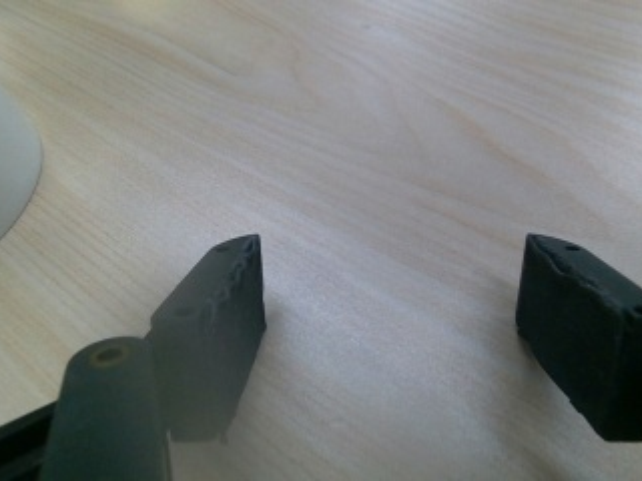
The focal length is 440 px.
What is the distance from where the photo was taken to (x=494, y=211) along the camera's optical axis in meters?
0.119

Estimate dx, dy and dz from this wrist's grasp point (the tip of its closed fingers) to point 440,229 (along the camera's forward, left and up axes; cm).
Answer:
(0.7, -1.5, 0.9)

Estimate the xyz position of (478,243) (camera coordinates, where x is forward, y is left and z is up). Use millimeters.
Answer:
(115, -43, -1)

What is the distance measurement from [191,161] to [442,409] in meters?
0.100

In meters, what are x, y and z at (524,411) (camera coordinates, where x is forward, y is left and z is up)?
(0.093, -0.045, -0.038)

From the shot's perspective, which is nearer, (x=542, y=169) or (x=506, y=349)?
(x=506, y=349)

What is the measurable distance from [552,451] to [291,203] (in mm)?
88

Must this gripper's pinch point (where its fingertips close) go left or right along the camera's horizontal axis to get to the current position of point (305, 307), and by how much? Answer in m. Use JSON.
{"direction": "left", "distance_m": 0.021}

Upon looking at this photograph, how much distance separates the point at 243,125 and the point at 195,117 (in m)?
0.017

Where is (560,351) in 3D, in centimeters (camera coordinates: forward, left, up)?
(7.4, -4.2, -2.0)

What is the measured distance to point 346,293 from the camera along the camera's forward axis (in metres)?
0.111

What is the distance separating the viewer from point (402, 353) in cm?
10.2

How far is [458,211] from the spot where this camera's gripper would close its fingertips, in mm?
27

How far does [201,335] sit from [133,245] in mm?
68

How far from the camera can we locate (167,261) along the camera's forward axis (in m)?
0.120

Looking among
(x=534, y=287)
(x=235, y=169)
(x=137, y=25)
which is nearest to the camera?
(x=534, y=287)

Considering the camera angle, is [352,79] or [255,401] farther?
[352,79]

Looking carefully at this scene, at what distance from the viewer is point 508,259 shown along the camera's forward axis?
4.40 inches

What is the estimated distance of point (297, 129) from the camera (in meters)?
0.141

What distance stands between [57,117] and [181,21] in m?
0.060

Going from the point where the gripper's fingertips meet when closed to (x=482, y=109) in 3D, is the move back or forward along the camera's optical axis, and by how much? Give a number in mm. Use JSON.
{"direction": "forward", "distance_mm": 28}

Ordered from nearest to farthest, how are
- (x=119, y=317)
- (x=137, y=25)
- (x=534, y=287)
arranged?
(x=534, y=287)
(x=119, y=317)
(x=137, y=25)

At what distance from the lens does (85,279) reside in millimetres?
119

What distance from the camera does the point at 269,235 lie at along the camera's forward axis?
0.121m

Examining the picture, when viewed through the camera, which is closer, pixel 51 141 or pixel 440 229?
pixel 440 229

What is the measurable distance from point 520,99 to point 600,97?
0.089 feet

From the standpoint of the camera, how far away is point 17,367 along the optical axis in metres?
0.108
